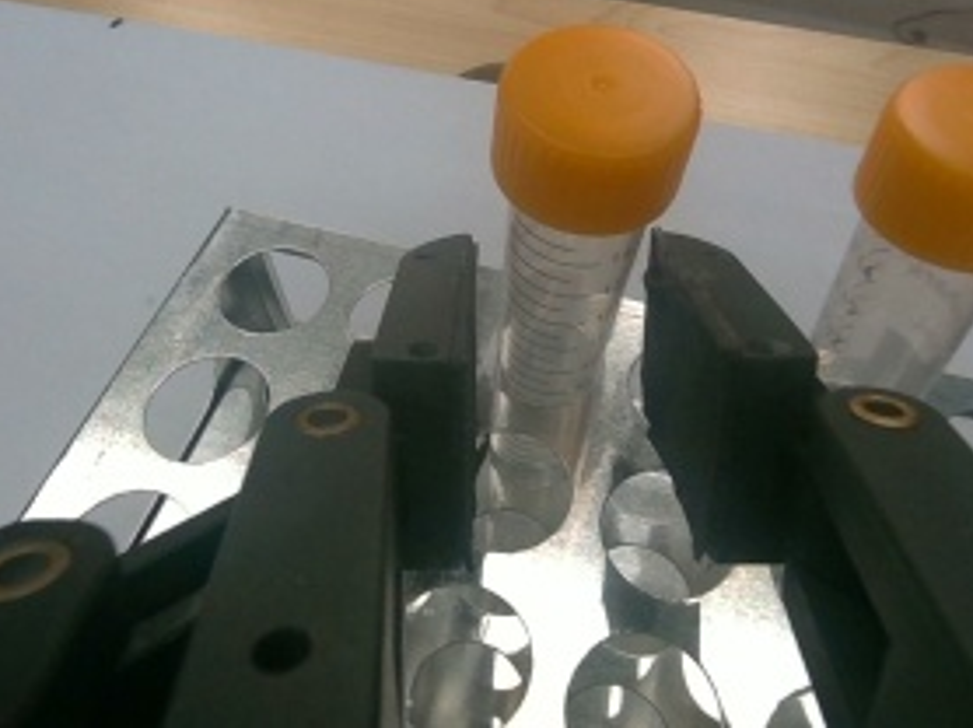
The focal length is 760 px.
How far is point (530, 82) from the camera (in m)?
0.08
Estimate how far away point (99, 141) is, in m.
0.25
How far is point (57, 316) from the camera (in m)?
0.21
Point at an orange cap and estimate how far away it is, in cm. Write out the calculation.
Pixel: (596, 89)
Endpoints: (495, 129), (694, 129)
Size in pixels = 694 − 495 = 199 px
Real size ≈ 2.0 cm
Distance from the camera = focal length × real size / size in pixels = 760 × 2.0 / 199 = 7.6 cm
